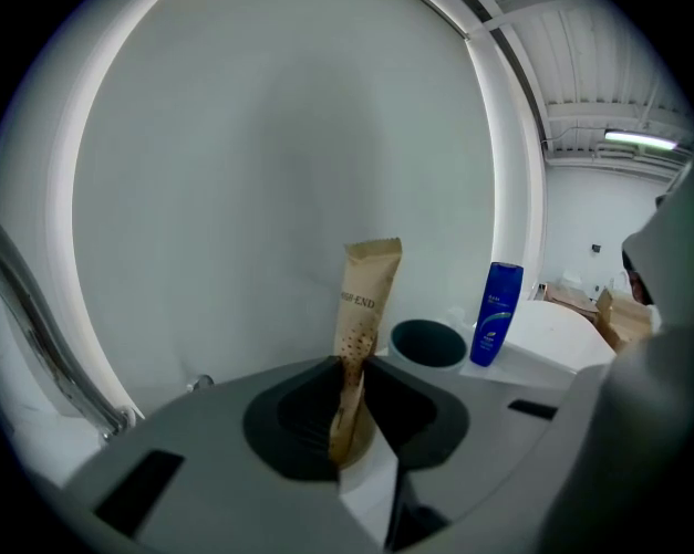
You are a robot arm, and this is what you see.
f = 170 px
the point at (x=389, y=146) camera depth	30.3 cm.
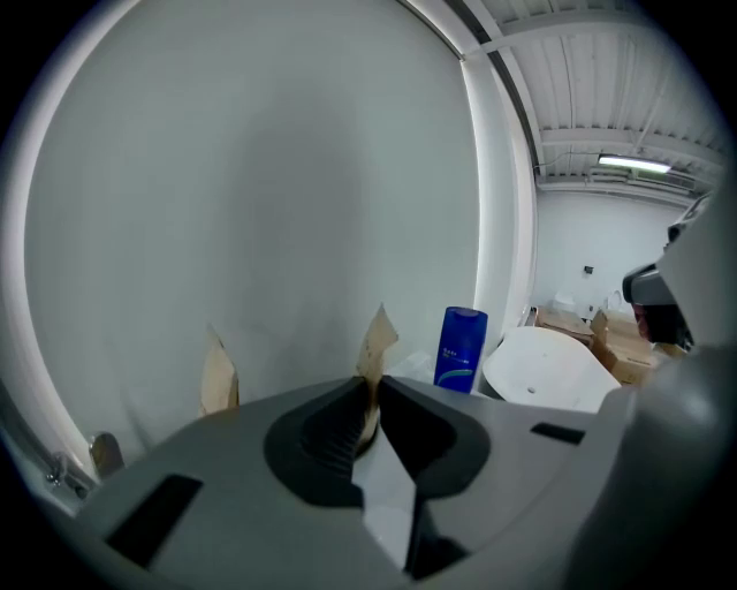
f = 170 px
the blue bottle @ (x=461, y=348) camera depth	19.2 cm.
